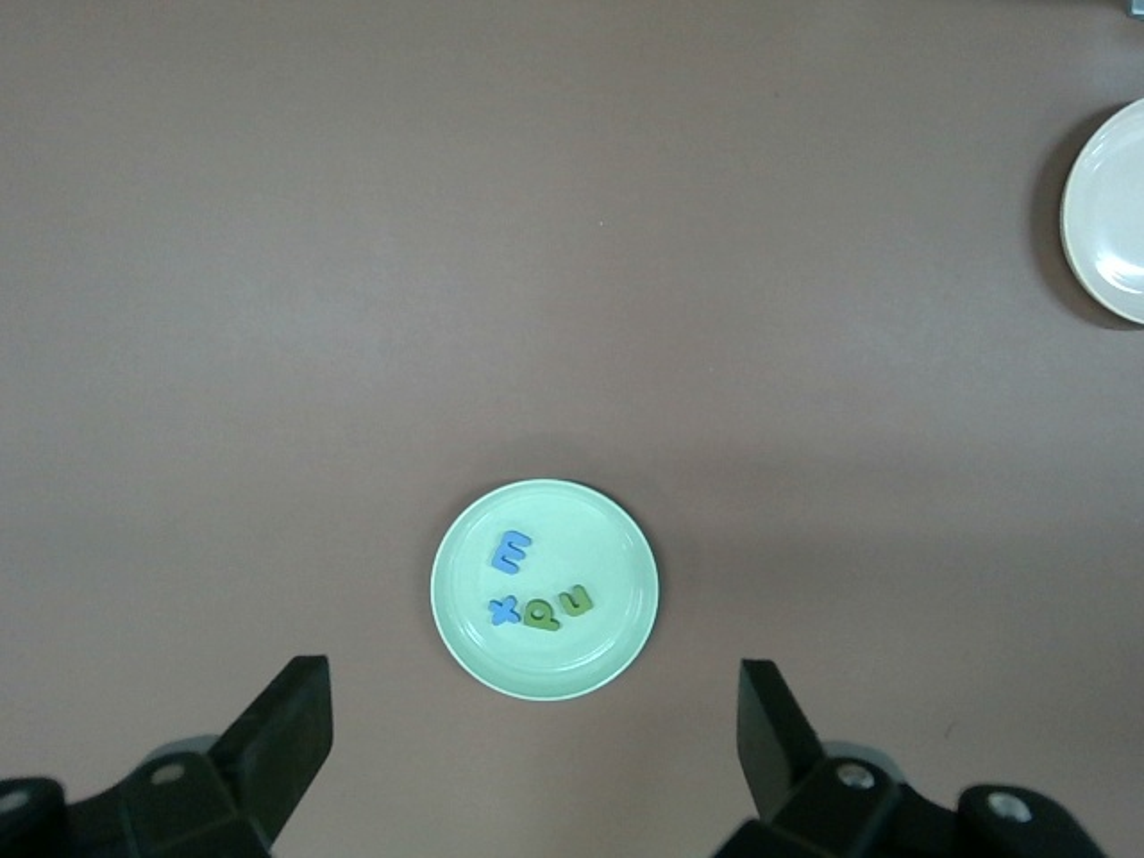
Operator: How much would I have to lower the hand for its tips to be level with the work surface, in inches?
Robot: 18.1
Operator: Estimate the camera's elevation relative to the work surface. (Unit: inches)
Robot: 24.3
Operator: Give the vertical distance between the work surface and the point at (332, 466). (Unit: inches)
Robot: 0.0
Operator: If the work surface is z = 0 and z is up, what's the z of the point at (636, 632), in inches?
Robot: 0.8
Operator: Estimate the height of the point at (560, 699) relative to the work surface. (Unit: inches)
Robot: 1.0
